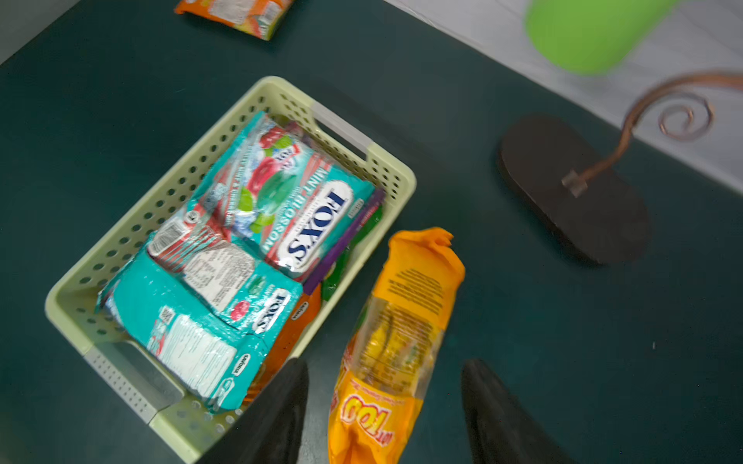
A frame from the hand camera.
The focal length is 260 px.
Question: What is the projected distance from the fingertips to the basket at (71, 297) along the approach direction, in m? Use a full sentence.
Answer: Counting only the direction the gripper points, the basket at (71, 297) is ahead of the jaw tips by 0.124 metres.

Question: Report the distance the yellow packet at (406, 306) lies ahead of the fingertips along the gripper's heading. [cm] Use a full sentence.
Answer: The forward distance from the fingertips along the tool axis to the yellow packet at (406, 306) is 8.2 centimetres.

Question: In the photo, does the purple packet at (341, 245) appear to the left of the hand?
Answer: Yes

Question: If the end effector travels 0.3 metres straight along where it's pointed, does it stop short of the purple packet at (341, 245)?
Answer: No

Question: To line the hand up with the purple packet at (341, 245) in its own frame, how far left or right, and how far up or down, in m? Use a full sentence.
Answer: The sideways and vertical offset from the gripper's axis to the purple packet at (341, 245) is 0.045 metres left and 0.061 metres down.

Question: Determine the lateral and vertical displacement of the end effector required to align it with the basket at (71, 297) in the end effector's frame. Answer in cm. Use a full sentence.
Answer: To center the basket at (71, 297) on the tool axis, the gripper moves 29.0 centimetres left and 7.7 centimetres down.

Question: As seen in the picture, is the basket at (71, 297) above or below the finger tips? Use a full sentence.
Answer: The basket at (71, 297) appears above the finger tips in the picture.

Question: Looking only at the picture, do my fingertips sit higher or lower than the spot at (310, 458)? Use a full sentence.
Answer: In the picture, the fingertips appear higher than the spot at (310, 458).

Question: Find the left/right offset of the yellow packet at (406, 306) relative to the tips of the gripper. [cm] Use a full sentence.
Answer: The left/right gap between the gripper fingers and the yellow packet at (406, 306) measures 1.7 centimetres right.

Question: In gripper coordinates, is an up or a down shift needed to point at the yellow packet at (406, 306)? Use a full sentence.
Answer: To aim directly at the yellow packet at (406, 306), the end effector must shift, in its own frame, down.

